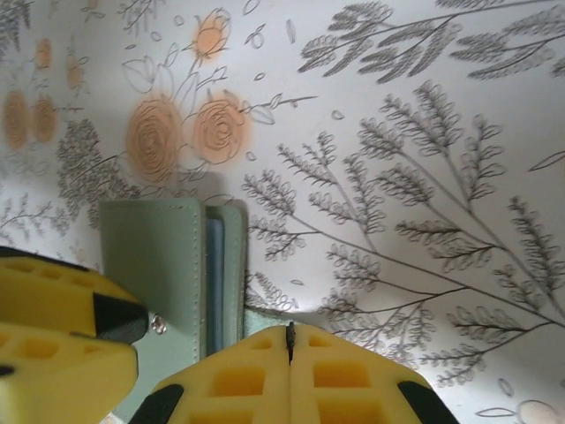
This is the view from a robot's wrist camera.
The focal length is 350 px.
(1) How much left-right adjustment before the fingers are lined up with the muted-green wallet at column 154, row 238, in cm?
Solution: 5.5 cm left
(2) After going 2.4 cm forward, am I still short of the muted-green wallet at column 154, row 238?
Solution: Yes
